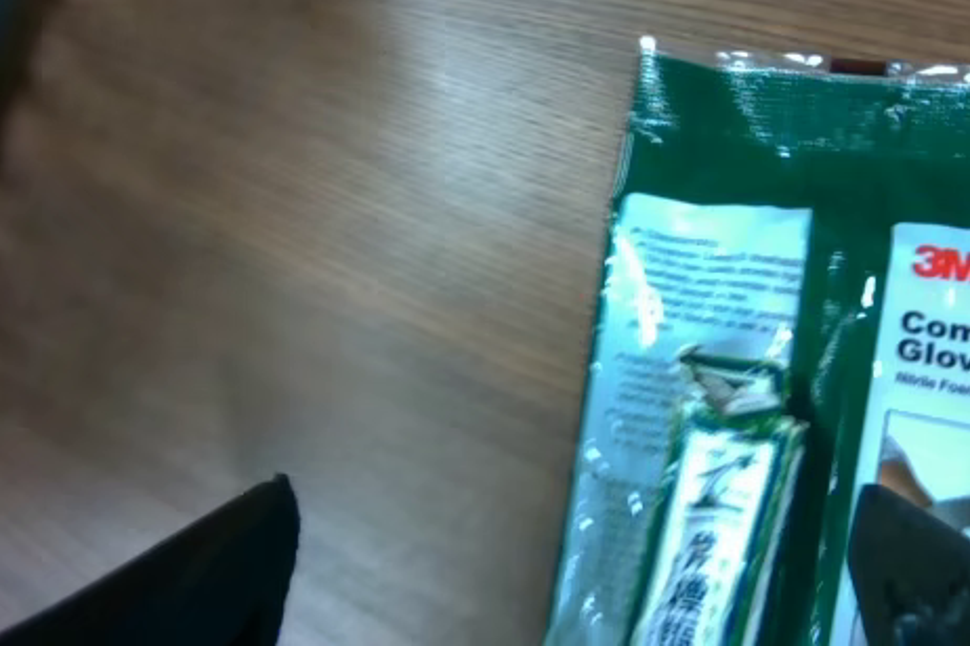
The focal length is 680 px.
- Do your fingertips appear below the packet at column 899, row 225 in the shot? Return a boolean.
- true
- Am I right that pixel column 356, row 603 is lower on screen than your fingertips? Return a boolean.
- true
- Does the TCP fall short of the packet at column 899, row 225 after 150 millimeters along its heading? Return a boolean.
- false
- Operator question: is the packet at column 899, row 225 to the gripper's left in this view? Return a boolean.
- false
